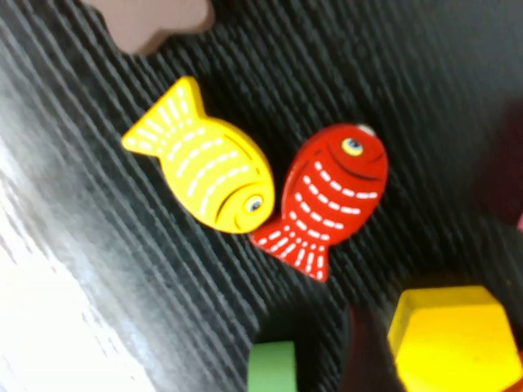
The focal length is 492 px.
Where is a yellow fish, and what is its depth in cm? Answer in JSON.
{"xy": [205, 175], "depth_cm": 12.5}
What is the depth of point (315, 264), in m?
0.130
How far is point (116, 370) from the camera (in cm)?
15.1
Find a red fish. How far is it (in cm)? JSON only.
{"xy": [327, 197], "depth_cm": 12.6}
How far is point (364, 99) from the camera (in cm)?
13.1
